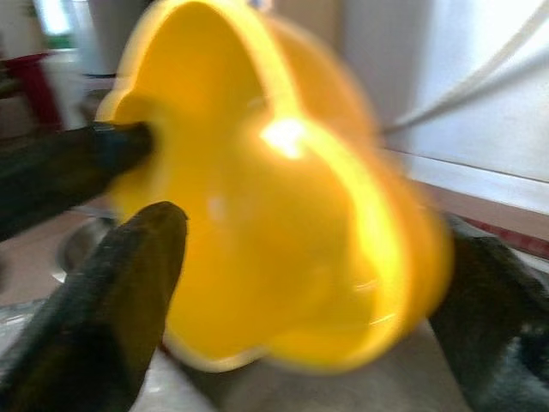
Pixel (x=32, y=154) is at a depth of thirteen centimetres.
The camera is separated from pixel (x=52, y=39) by fifty-five centimetres.
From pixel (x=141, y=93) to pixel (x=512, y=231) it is thirty-eight centimetres.
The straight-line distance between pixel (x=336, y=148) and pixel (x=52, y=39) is sixty-six centimetres.
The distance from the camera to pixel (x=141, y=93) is fifteen centimetres.
